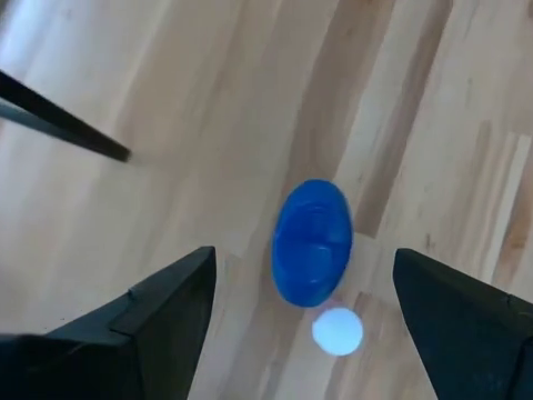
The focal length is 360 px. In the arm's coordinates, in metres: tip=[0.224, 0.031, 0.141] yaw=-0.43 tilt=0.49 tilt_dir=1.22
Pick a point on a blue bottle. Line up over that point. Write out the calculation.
Blue bottle: pixel (312, 242)
Going straight down, the gripper lands at: (306, 261)
Error right in the picture ≈ 0.003 m
Error up in the picture ≈ 0.010 m
Picture right, in the arm's axes = (cos(yaw), sin(yaw)) = (cos(-0.43), sin(-0.43)) = (0.909, -0.417)
Picture up, in the arm's axes = (-sin(yaw), cos(yaw)) = (0.417, 0.909)
Move = error right · picture right + error up · picture up = 0.003 · (0.909, -0.417) + 0.010 · (0.417, 0.909) = (0.007, 0.008) m
New position = tip + move = (0.224, 0.031) + (0.007, 0.008) = (0.231, 0.039) m
Distance to move = √(0.007² + 0.008²) = 0.011 m
Lined up before the move (within 0.02 m)? 0.011 < 0.02, so yes
